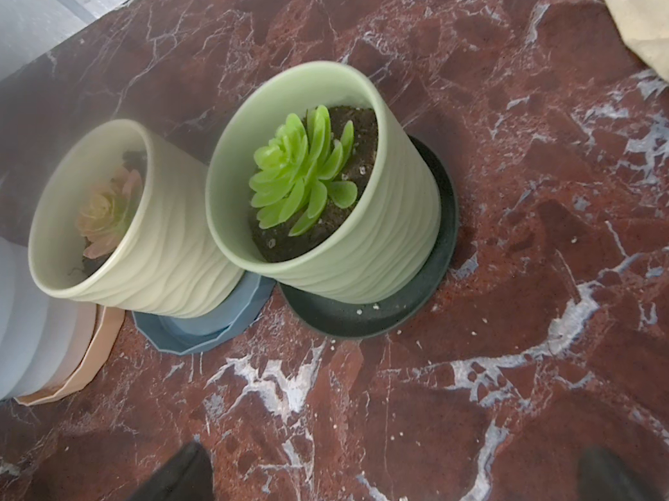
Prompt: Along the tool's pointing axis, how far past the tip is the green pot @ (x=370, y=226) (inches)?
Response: 4.1 in

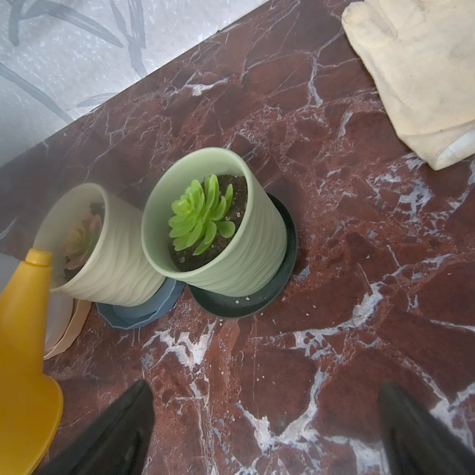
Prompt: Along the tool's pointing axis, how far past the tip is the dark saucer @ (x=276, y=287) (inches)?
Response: 5.6 in

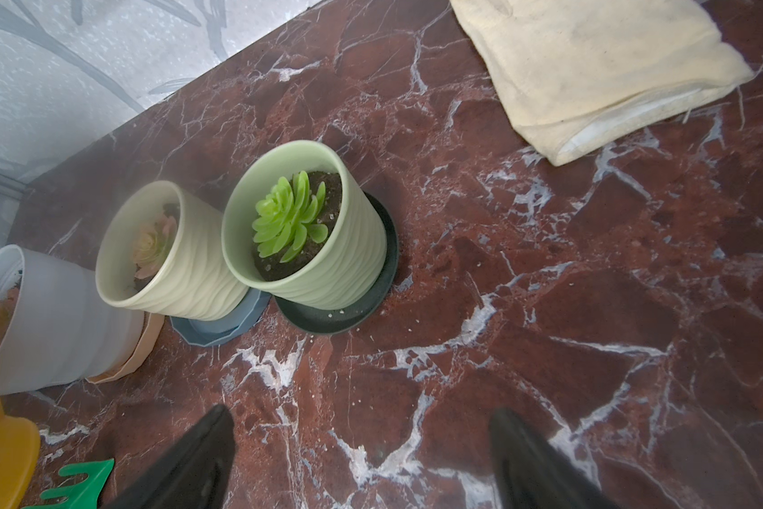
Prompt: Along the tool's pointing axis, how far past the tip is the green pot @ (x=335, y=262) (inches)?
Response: 4.1 in

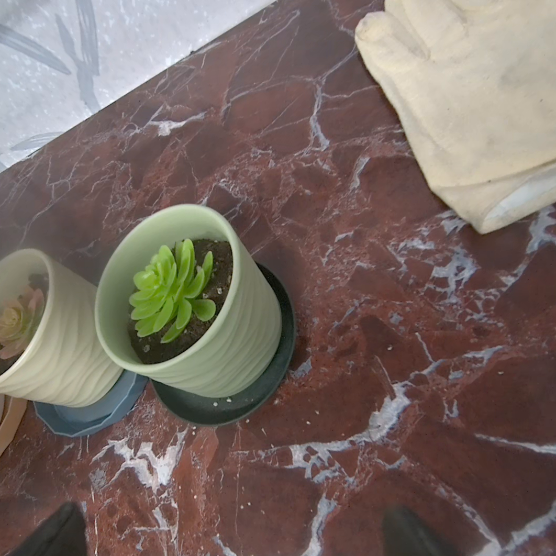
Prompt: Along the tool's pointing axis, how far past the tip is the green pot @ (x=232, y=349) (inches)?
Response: 4.5 in

